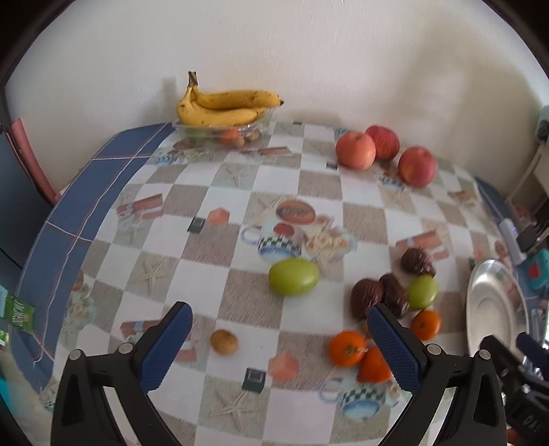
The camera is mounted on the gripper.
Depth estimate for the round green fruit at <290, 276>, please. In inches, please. It's 7.9 in away.
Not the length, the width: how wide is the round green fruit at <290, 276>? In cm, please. I'd say 5.1 cm.
